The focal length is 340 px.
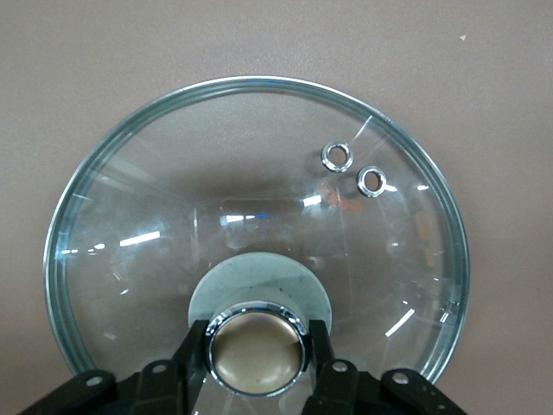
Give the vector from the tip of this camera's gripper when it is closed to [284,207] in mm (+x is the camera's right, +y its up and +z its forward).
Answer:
(13, 64, 20)

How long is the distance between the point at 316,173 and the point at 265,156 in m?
0.03

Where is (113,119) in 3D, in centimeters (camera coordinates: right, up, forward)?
(-8.7, 4.8, 17.6)

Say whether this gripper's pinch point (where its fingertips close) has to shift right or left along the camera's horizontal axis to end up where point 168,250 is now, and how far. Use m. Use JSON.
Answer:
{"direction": "left", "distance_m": 0.051}

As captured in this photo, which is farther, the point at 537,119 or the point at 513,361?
the point at 513,361

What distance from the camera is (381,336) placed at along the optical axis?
0.665ft

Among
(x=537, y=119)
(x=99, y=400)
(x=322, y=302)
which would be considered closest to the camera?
(x=99, y=400)

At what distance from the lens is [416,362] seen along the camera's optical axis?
0.21 m

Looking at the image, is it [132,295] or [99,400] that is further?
[132,295]

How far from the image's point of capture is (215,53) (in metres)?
0.17

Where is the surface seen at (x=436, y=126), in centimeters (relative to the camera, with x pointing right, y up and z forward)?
(8.8, 4.7, 18.6)

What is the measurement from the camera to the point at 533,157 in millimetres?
192

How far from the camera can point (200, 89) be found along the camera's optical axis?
174 millimetres

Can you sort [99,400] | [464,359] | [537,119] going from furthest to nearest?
[464,359] → [537,119] → [99,400]

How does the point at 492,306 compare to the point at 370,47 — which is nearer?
the point at 370,47

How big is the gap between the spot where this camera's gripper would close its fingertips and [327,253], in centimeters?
6.0

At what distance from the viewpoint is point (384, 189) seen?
0.18 metres

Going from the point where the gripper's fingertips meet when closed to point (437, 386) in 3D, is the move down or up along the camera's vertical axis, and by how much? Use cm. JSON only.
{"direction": "down", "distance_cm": 5.2}

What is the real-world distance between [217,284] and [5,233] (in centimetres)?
12.7

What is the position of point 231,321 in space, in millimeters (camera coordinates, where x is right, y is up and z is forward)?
(-20, -45, 136)

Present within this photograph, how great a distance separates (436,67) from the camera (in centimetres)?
18.0

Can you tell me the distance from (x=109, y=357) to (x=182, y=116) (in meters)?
0.15

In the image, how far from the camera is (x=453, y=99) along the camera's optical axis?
0.18m

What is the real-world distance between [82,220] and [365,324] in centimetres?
17.3

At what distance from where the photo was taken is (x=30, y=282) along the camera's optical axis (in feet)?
0.62

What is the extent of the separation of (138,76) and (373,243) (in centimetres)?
15.6

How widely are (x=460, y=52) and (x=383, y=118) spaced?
0.06 metres
